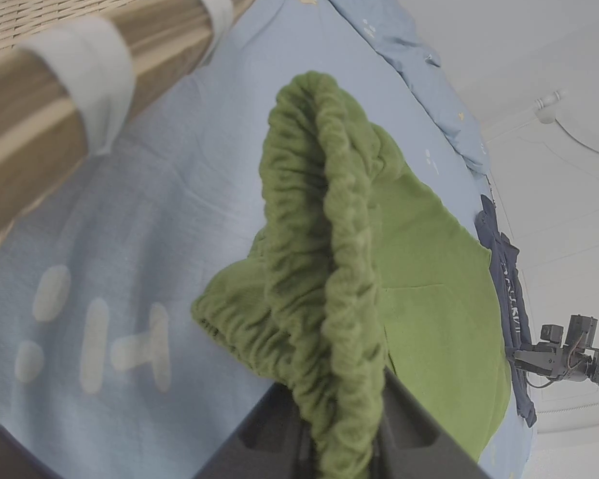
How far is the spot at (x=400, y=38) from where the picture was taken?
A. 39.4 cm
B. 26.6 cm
A

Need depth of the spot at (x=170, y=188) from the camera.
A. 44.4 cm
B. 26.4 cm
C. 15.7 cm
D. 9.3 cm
D

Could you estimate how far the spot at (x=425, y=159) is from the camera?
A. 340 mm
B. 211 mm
A

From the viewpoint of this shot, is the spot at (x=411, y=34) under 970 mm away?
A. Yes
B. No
A

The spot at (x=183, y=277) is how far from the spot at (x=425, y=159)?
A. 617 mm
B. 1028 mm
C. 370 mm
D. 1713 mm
C

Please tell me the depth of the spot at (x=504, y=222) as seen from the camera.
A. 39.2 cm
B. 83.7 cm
B

